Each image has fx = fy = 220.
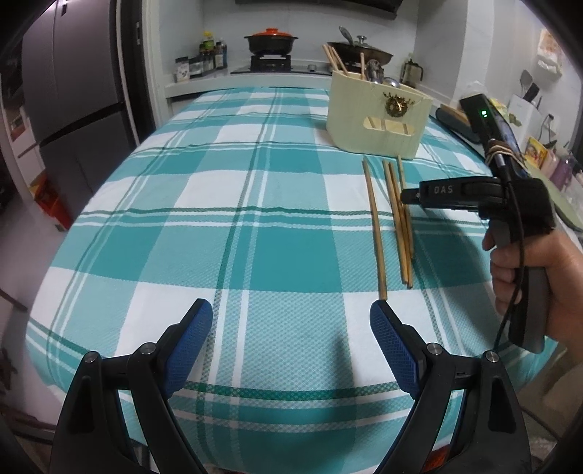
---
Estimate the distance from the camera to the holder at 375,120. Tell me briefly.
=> It's roughly 29.8 cm from the lens.
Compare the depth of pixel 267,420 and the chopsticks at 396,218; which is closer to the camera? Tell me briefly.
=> Pixel 267,420 is closer.
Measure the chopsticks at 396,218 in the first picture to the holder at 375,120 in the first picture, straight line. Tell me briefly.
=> Just about 17.8 cm.
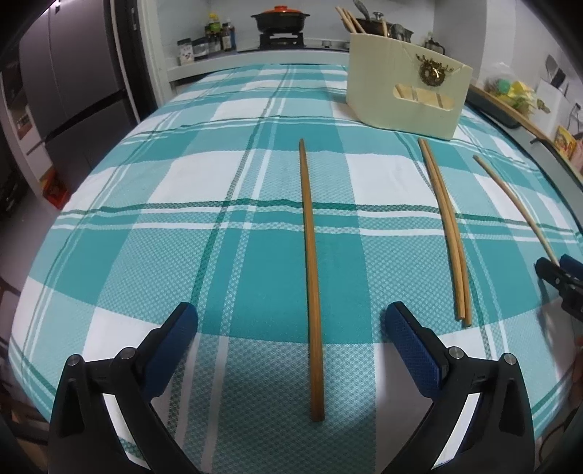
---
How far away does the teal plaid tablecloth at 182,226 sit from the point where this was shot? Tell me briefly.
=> Roughly 14.9 cm from the viewpoint.
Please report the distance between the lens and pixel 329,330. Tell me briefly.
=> It's roughly 10.3 cm from the lens.
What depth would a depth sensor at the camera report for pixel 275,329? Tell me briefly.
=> About 10.5 cm from the camera.
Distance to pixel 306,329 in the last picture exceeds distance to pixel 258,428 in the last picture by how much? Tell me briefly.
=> It's 3.1 cm farther away.
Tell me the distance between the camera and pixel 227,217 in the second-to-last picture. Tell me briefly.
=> Its depth is about 22.4 cm.
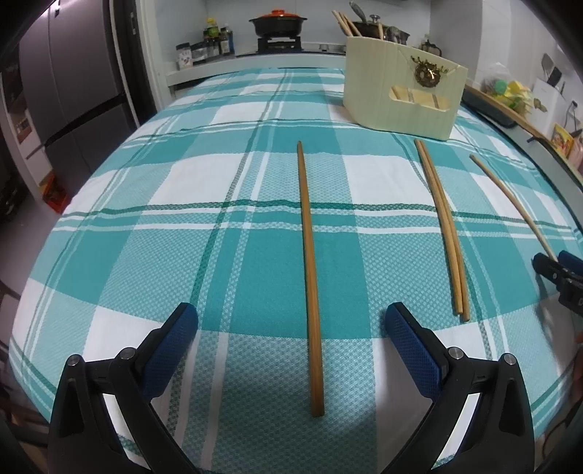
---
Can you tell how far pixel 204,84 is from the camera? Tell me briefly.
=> Roughly 51.4 cm.
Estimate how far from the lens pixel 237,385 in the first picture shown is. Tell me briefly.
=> Around 11.8 cm.
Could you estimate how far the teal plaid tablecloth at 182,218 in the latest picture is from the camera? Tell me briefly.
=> It's about 15.8 cm away.
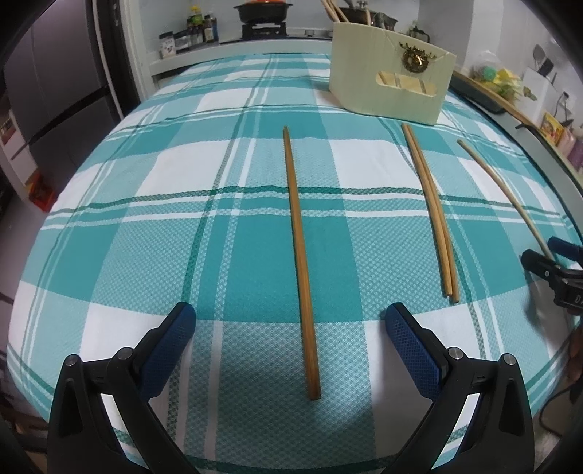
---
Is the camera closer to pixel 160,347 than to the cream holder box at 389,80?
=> yes
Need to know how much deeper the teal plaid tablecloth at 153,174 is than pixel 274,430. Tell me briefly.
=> The teal plaid tablecloth at 153,174 sits 10.4 cm further back.
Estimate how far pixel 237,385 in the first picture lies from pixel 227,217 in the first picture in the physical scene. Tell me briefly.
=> Best guess: 16.0 cm.
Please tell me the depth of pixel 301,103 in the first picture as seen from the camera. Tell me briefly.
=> Roughly 53.3 cm.
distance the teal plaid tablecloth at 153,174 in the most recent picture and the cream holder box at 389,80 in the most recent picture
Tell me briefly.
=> Straight line: 28.8 cm.
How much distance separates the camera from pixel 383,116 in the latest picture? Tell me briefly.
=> It's 25.0 cm away.
